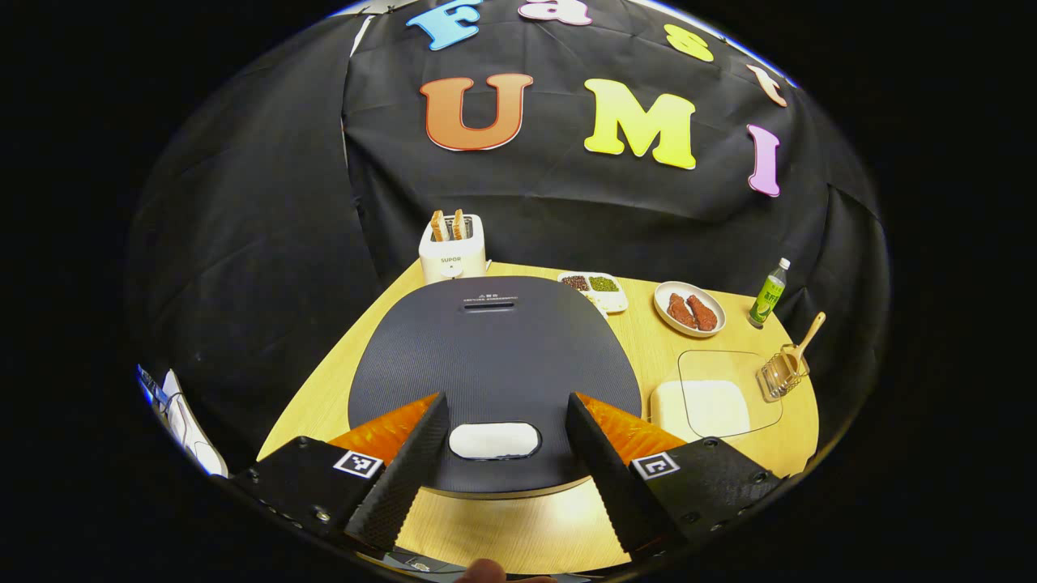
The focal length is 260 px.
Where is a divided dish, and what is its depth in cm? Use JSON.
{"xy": [595, 287], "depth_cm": 56.3}
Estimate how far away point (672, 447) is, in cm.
7.6
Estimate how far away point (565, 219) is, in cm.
65.1
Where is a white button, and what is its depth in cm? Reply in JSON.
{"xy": [494, 440], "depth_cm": 12.5}
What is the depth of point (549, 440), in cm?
12.5
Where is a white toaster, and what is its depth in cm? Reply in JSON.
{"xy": [451, 247], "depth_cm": 40.5}
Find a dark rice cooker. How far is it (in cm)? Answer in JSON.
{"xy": [486, 356], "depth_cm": 17.8}
